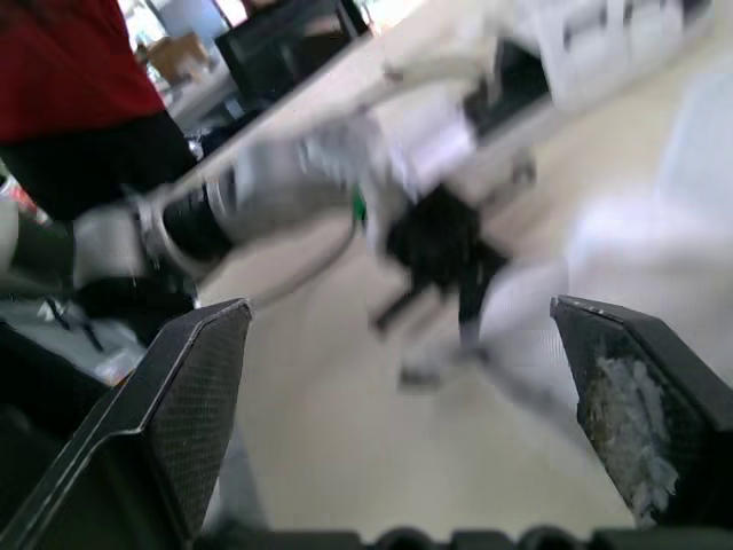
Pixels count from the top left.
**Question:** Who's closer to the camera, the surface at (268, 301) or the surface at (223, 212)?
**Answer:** surface at (223, 212)

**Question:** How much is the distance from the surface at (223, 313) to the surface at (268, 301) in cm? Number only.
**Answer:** 30.9

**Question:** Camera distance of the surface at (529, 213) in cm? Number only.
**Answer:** 31.0

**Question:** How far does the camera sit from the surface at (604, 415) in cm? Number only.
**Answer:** 7.9

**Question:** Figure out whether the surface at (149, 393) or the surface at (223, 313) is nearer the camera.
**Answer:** surface at (149, 393)

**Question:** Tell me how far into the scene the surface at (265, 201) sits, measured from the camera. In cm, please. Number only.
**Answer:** 30.5

